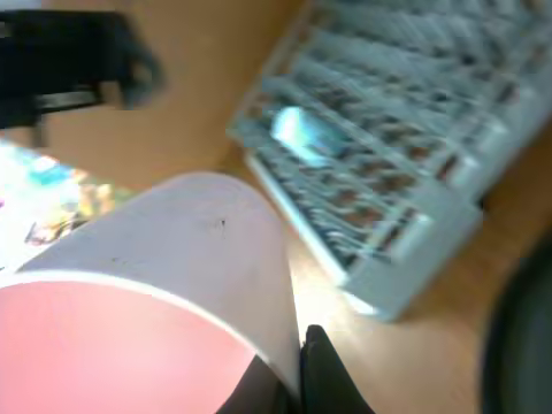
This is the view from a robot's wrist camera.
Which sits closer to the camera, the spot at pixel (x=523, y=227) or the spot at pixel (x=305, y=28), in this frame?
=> the spot at pixel (x=523, y=227)
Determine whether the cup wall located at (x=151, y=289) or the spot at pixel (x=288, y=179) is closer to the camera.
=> the cup wall located at (x=151, y=289)
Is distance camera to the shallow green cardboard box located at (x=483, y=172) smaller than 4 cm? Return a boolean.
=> I'd need a view that shows the shallow green cardboard box, and this one doesn't.
